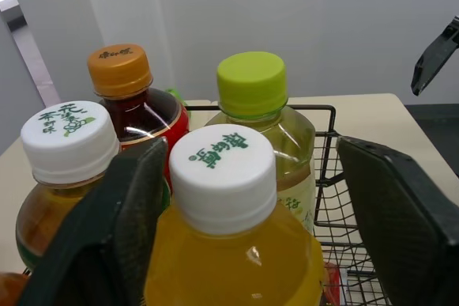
In terms of width, is the white cap near x=222, y=167 smaller than 70 mm?
=> Yes.
Direction in the image for moving the green tea bottle near x=252, y=77 to the white cap near x=222, y=167? Answer up or down.
=> Down.
To head to the white cap near x=222, y=167, should the red bottle near x=144, y=112 move down or up in the image?
=> Down.
Would a person carrying the red bottle near x=144, y=112 over to the white cap near x=222, y=167 have to move it toward the right or the left side of the photo?
=> Right.
in terms of distance from the camera, is the red bottle near x=144, y=112 farther or closer than the white cap near x=222, y=167?
=> Farther.
To bring the red bottle near x=144, y=112 to the green tea bottle near x=252, y=77, should the robot move it toward the left or the right side of the image?
=> Right.
